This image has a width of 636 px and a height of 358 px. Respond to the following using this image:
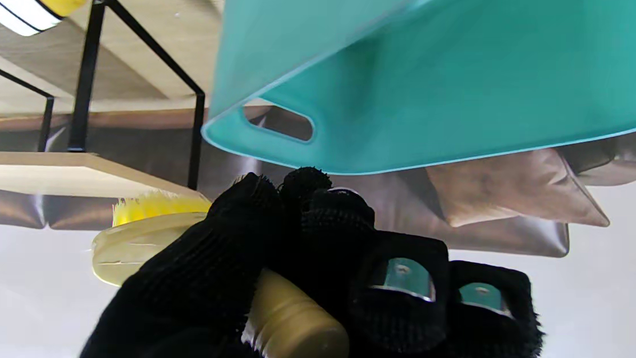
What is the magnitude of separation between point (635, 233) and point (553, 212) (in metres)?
0.109

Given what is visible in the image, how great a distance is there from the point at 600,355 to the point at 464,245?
0.635 feet

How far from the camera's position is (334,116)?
0.301 meters

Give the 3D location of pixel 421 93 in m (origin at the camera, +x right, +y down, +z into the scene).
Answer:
(0.087, -0.071, 0.270)

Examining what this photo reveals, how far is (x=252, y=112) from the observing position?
0.508m

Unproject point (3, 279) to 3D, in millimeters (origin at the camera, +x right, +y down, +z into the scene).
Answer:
(-549, 175, 513)

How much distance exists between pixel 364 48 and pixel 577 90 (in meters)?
0.177

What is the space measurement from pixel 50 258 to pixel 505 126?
2.227 feet

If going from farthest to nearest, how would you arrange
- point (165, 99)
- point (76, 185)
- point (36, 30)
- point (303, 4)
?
point (165, 99), point (76, 185), point (36, 30), point (303, 4)

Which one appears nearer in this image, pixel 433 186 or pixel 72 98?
pixel 433 186

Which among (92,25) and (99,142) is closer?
(92,25)

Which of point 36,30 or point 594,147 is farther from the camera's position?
point 594,147

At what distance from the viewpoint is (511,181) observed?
39.6 centimetres

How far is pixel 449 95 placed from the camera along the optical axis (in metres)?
0.253

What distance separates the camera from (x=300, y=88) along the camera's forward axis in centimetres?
28.9

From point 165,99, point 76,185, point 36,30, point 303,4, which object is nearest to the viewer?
point 303,4

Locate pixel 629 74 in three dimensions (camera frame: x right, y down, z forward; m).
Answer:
(0.166, -0.055, 0.172)

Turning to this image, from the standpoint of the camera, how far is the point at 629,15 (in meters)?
0.173

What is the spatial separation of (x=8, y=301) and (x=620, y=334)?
90.1 centimetres

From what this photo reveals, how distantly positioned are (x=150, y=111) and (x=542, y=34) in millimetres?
551

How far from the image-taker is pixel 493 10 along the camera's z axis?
0.771 ft

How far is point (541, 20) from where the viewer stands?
211 mm

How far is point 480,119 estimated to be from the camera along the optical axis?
234 mm
